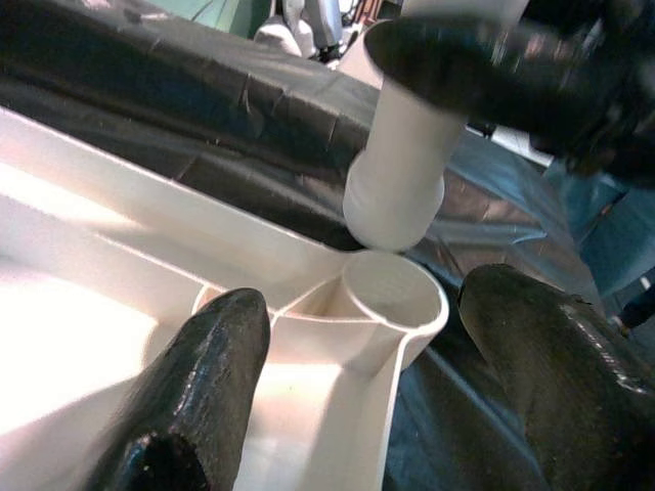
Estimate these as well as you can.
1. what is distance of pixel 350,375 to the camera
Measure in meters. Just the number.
0.178
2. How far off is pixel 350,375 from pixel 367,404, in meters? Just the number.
0.016
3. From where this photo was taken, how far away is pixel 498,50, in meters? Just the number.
0.113
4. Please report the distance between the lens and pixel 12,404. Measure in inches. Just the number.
5.0
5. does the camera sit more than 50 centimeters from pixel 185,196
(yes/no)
no
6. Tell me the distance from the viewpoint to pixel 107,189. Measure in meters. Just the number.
0.217
